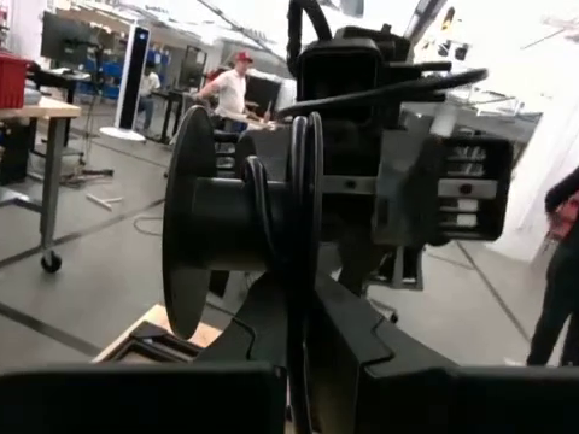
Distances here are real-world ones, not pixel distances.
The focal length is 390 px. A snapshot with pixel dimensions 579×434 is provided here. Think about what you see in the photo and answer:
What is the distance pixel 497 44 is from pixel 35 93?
5.25 metres

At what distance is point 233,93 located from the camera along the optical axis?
4.81 meters

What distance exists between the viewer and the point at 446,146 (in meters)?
0.21

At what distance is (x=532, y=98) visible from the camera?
5.13 meters

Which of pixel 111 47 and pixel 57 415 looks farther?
pixel 111 47

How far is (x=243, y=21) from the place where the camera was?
5371 millimetres

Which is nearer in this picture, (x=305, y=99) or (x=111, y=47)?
(x=305, y=99)

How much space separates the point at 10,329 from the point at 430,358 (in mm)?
2353

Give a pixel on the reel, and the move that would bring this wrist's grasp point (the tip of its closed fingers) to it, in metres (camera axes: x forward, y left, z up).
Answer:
(230,228), offset (-0.003, 0.017, 0.017)

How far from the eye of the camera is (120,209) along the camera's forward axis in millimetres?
3705

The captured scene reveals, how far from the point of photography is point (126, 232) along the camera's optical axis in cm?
328.7

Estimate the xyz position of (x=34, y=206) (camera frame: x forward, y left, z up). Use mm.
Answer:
(2337, 1617, 65)

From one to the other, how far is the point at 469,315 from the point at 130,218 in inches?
128.24

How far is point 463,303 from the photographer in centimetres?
391.4

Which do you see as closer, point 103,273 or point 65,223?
point 103,273

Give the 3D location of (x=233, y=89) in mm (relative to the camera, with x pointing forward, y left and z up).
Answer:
(4799, 700, 1572)

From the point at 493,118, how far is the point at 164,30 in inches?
181.62

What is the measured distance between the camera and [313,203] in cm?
9.7
